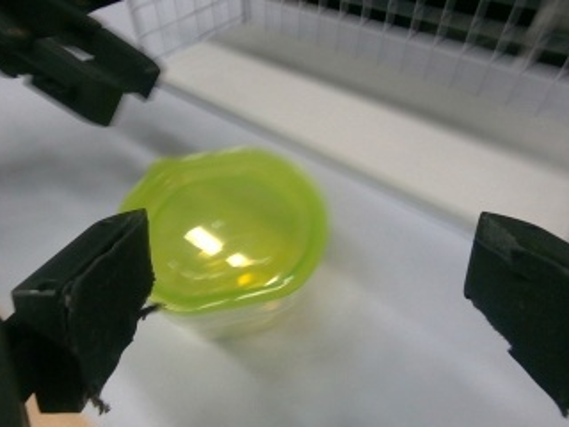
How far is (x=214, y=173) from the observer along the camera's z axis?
0.214 meters

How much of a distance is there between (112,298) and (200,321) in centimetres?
15.4

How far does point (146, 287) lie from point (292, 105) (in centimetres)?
28.7

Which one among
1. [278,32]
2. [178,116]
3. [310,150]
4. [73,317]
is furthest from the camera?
[278,32]

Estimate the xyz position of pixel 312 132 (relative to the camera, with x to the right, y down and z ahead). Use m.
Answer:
(0.023, -0.067, 0.322)

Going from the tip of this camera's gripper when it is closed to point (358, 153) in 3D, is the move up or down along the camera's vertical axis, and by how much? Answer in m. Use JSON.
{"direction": "up", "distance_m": 0.053}

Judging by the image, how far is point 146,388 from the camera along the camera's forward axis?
0.638 ft

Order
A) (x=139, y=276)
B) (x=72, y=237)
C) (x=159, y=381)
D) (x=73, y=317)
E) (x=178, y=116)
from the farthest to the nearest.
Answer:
(x=178, y=116)
(x=72, y=237)
(x=159, y=381)
(x=139, y=276)
(x=73, y=317)

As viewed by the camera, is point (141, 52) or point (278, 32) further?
point (278, 32)

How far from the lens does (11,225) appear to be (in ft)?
0.885

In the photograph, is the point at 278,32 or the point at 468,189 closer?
the point at 468,189

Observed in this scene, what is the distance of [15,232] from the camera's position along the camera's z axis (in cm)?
26.5

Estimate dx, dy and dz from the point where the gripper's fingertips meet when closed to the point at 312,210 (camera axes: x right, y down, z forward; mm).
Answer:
(9, -8, 83)

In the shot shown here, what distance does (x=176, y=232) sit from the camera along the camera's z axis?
20.3 cm

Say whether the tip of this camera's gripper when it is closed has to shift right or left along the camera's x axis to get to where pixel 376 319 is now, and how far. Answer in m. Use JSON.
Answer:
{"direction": "right", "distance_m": 0.047}

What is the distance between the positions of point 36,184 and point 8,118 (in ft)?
0.380

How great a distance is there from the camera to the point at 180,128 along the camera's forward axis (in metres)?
0.346

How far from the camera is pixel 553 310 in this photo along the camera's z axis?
70mm

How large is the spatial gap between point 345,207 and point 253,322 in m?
0.109

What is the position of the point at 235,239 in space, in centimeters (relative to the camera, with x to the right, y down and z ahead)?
(-2.6, 1.3, 20.2)

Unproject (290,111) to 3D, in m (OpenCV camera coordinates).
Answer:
(0.005, -0.091, 0.343)

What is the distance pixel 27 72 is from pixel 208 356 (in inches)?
6.47

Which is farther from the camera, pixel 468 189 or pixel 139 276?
pixel 468 189

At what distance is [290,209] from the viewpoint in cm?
20.0

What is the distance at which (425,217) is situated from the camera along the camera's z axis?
27.3 centimetres

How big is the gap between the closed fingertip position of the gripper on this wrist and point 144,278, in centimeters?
4.5

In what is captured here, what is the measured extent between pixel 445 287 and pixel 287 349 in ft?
0.337
